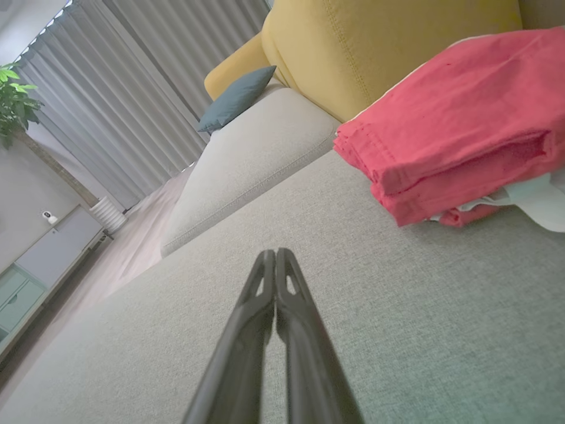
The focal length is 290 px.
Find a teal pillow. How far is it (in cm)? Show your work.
Location: (237, 99)
Endpoints: (204, 131), (269, 66)
Size in pixels = √((269 - 204)² + (131 - 66)²) = 92 px
Real size ≈ 53.9 cm
Distance = focal length × real size / size in pixels = 290 × 53.9 / 92 = 169.9 cm
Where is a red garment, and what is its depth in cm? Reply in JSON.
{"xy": [524, 102], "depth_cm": 16.0}
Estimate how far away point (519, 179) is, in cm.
15.4
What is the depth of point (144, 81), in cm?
335.3
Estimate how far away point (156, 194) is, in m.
3.660
